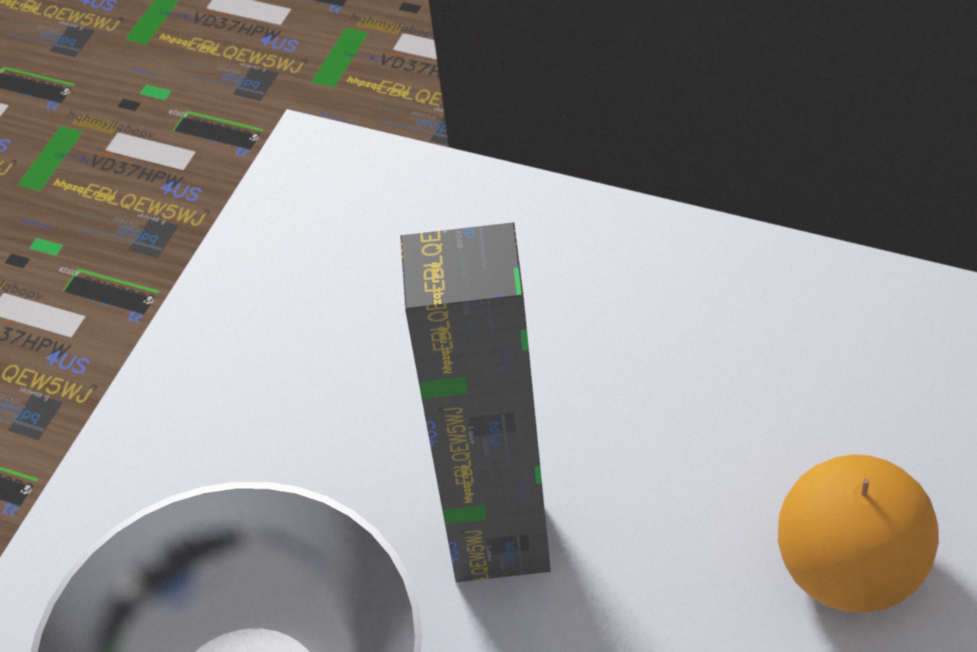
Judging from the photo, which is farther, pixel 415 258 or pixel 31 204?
pixel 31 204

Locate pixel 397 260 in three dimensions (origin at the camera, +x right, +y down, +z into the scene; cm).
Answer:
(-4.8, -3.4, 90.8)

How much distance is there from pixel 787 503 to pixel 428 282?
20.8cm

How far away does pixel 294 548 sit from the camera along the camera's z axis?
2.539 feet

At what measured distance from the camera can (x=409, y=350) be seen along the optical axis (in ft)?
2.854

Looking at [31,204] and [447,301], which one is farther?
[31,204]

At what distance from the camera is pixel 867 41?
1.059 meters

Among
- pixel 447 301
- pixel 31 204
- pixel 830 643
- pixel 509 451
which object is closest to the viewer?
pixel 447 301

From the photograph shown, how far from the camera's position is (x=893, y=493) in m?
0.725

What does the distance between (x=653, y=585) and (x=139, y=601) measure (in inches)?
9.04

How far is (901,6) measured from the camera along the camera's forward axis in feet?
3.373

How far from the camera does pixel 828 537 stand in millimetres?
720

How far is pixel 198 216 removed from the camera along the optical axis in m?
1.892

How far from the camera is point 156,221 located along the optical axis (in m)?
1.893

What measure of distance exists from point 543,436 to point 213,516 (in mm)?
164

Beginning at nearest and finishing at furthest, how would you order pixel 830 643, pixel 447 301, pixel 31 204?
pixel 447 301
pixel 830 643
pixel 31 204

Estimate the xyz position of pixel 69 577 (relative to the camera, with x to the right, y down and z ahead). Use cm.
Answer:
(-18.0, 10.8, 74.4)

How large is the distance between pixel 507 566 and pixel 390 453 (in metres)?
0.091

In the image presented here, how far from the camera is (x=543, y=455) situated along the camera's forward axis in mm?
825

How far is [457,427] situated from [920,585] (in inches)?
8.40

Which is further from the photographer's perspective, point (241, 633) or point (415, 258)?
point (241, 633)

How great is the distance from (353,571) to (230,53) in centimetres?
138.3

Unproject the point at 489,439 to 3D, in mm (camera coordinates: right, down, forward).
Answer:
(0, 46, 698)
